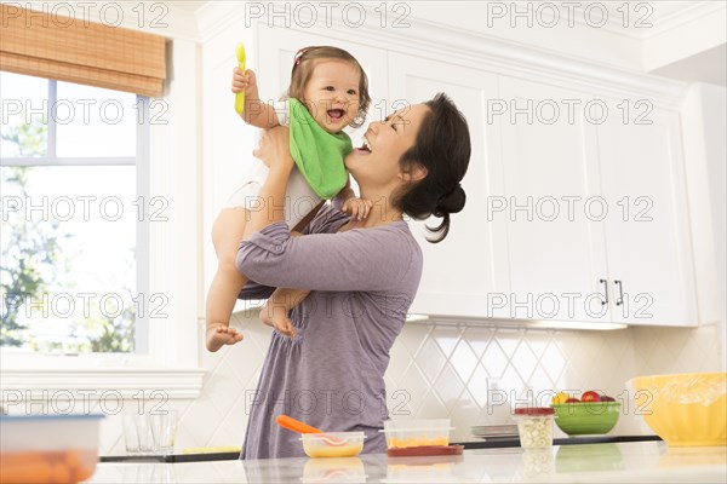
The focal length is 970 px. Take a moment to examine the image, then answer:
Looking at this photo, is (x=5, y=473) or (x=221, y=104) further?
(x=221, y=104)

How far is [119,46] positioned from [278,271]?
78.2 inches

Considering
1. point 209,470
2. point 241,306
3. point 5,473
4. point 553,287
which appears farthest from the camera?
point 553,287

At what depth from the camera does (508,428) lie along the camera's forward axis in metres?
3.68

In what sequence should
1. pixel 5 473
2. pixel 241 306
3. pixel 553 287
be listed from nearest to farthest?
1. pixel 5 473
2. pixel 241 306
3. pixel 553 287

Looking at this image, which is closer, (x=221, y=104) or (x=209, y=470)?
(x=209, y=470)

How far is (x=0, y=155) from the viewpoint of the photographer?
3340mm

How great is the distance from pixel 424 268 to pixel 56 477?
2596mm

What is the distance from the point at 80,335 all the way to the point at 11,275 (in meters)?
0.30

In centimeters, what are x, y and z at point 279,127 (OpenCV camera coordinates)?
(-17, -23, 195)

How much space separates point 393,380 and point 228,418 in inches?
27.2

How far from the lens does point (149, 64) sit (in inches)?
135

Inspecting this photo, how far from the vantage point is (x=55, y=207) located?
3.36 m

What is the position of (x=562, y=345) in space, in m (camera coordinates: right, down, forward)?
(0.88, 0.46, 4.30)

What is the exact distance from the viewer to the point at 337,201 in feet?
6.72

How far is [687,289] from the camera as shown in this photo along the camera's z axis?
424 centimetres

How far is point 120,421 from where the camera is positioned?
9.45 ft

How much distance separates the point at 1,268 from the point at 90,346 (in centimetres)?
39

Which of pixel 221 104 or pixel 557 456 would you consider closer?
pixel 557 456

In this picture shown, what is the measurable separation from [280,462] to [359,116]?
3.06 ft

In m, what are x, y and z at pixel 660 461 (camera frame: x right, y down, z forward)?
(0.36, 0.26, 1.17)

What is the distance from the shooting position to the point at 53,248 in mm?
3348

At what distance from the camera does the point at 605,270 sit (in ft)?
13.0
